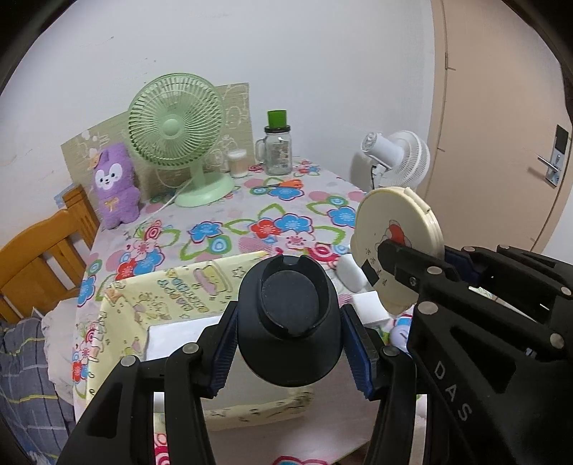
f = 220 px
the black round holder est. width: 5.0 centimeters.
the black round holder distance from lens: 10.2 centimeters.
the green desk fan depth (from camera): 32.2 centimeters.
